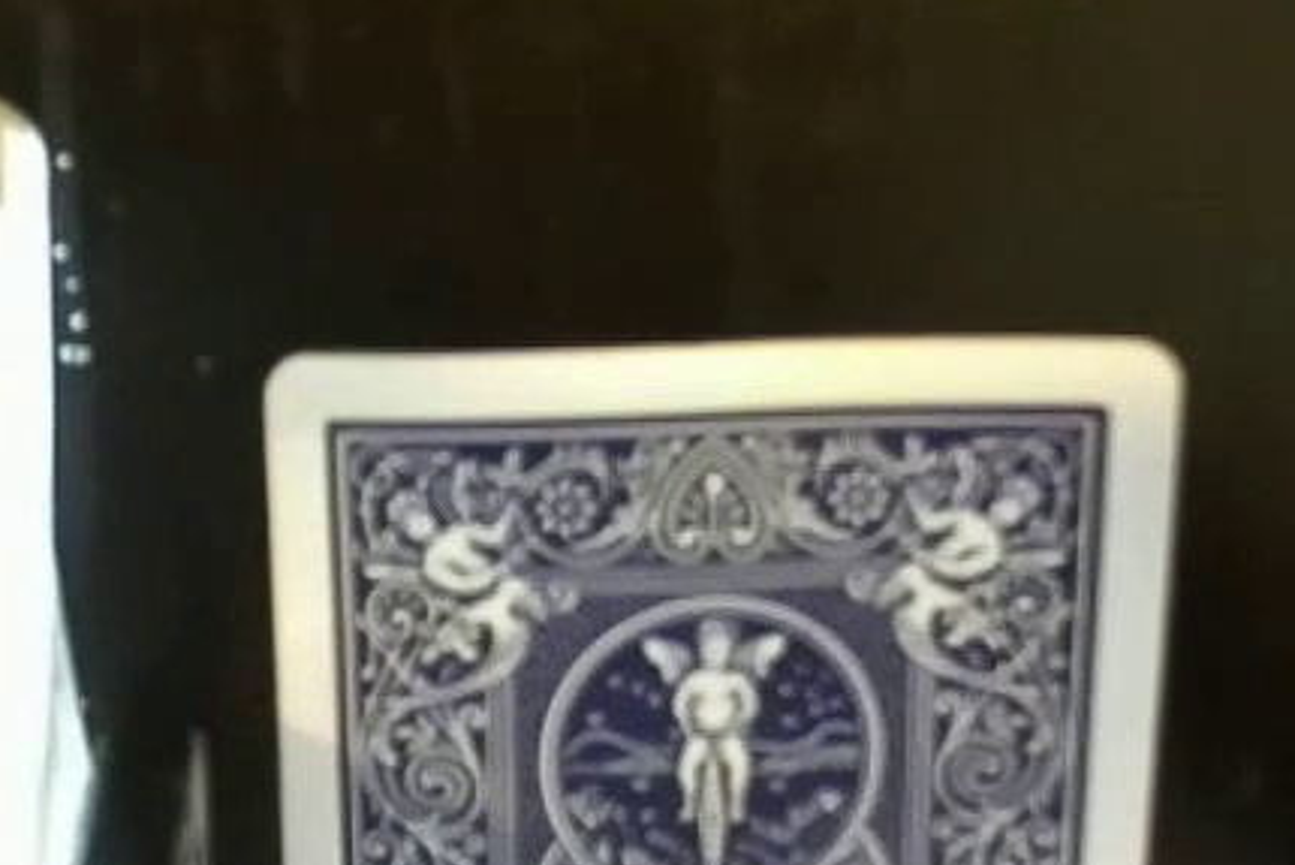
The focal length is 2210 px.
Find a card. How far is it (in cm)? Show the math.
Location: (721, 595)
Edges: (286, 840), (1144, 815)
Span in the image = sqrt((1144 - 286)**2 + (840 - 815)**2) = 858 px
True span ~ 6.4 cm
Distance from the camera = focal length * true span / span in the image = 2210 * 6.4 / 858 = 16.5 cm
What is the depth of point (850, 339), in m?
0.155
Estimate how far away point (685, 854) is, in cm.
16.5
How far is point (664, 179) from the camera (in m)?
0.152
